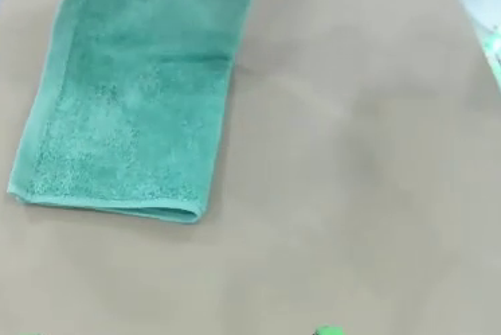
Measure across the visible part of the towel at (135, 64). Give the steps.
Physical span: about 17.7 cm
Endpoints: (50, 46), (228, 85)
Apparent span = sqrt((228 - 50)^2 + (85 - 46)^2) = 182 px
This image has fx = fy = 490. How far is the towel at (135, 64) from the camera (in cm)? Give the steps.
Depth = focal length * physical span / apparent span = 490 * 17.7 / 182 = 47.7 cm
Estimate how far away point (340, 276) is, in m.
0.370
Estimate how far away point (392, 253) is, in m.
0.378
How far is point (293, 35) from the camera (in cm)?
49.3
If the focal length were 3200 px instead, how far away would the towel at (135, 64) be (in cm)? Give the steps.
Depth = focal length * physical span / apparent span = 3200 * 17.7 / 182 = 311.2 cm
